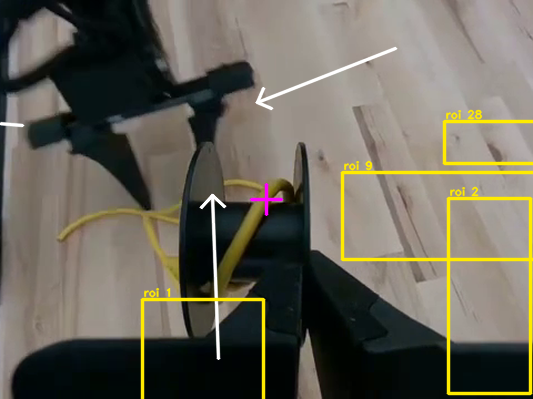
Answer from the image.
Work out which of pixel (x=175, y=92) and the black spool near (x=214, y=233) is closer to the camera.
The black spool near (x=214, y=233)
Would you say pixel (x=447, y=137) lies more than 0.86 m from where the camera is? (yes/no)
No
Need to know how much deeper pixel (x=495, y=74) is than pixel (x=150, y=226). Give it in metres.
~0.085 m
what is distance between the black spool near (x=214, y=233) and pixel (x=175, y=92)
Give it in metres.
~0.202 m
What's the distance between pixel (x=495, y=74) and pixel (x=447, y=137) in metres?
~0.115 m
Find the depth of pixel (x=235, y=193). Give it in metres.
~0.354 m
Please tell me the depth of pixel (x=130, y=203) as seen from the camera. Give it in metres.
~0.347 m
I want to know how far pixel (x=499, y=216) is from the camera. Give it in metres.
~0.356 m
